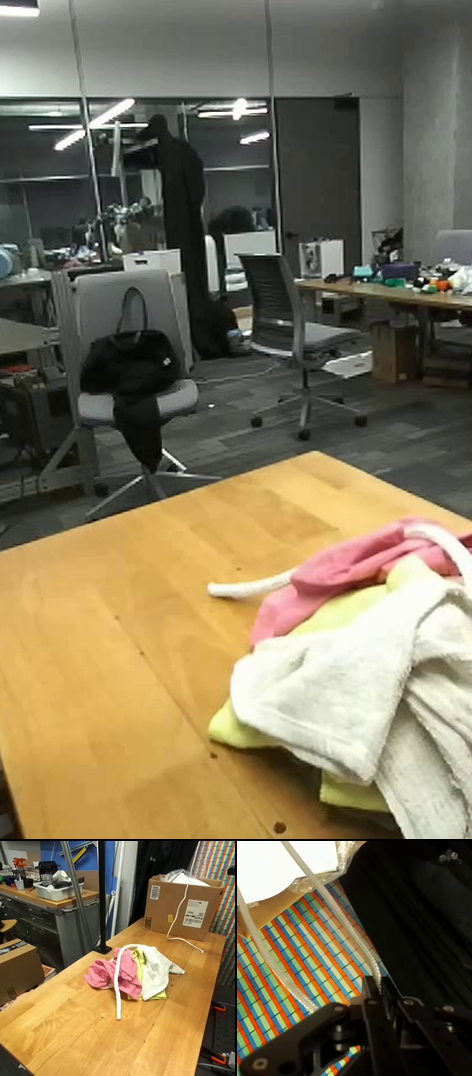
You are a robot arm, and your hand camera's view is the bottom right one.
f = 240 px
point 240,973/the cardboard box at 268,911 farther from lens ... point 240,973
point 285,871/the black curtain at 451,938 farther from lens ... black curtain at 451,938
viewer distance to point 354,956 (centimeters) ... 68.0
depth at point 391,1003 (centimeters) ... 14.4
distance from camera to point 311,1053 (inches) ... 4.0
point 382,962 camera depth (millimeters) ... 607
